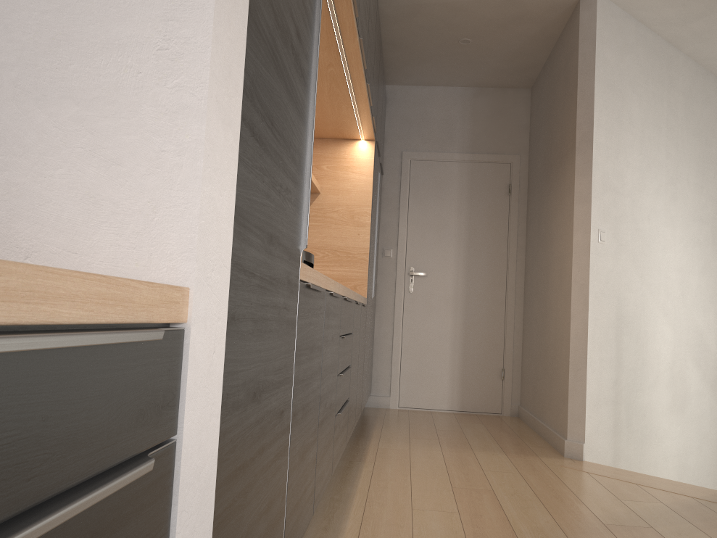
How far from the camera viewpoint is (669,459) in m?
4.25

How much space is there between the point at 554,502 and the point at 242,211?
2249mm

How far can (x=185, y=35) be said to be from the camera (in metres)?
0.78

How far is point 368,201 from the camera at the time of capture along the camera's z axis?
414 centimetres

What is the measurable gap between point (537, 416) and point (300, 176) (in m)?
3.55

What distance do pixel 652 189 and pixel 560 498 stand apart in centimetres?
230

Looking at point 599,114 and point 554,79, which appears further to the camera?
point 554,79

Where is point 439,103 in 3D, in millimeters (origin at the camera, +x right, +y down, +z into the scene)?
(682, -1392, 5407)

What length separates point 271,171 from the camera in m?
1.15

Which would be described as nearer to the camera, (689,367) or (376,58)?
(376,58)

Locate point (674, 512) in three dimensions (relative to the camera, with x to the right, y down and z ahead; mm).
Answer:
(1295, 996, 2637)

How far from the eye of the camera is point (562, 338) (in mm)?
3887

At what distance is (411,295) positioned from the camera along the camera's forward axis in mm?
5294

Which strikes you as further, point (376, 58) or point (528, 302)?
point (528, 302)

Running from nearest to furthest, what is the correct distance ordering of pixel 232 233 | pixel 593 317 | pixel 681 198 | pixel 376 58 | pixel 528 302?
pixel 232 233
pixel 593 317
pixel 376 58
pixel 681 198
pixel 528 302

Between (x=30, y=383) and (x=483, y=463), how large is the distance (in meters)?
3.19

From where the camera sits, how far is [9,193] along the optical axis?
30.6 inches

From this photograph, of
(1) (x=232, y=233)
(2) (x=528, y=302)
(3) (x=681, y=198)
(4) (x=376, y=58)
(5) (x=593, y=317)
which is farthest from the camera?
(2) (x=528, y=302)

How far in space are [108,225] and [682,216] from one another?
4.50 m

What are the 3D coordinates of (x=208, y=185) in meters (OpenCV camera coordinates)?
(-0.18, -0.10, 0.79)

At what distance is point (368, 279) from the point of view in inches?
164

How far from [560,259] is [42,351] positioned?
389 cm

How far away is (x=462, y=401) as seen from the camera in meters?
5.20
